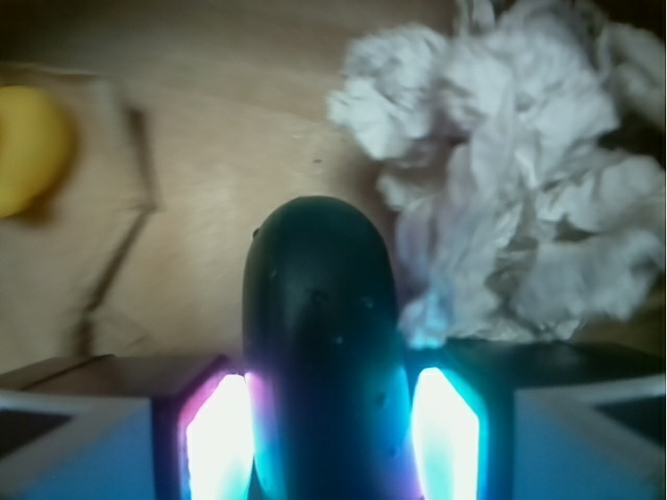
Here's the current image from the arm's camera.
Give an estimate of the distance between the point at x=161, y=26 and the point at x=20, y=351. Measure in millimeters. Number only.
86
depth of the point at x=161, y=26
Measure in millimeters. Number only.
78
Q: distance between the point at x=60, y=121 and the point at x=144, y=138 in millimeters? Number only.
19
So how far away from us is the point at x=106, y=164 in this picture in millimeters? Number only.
79
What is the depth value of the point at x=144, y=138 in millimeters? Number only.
80
